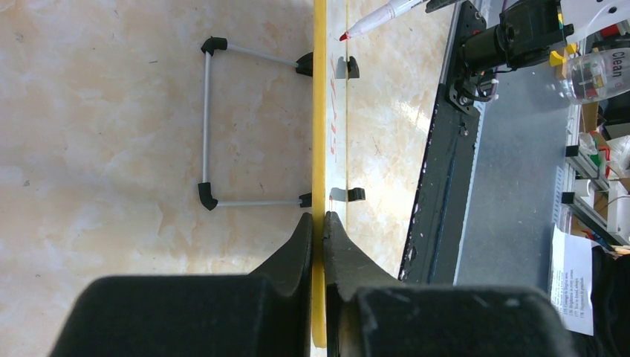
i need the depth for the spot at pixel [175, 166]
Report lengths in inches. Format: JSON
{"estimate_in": 10.9}

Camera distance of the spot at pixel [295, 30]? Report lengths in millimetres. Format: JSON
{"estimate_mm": 355}

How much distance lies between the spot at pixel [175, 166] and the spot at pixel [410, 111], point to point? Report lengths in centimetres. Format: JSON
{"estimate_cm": 33.1}

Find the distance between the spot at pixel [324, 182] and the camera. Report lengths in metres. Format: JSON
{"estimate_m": 0.145}

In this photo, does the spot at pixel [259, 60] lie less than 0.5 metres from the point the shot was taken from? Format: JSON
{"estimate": true}

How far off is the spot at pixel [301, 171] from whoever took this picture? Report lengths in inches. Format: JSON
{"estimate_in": 13.8}

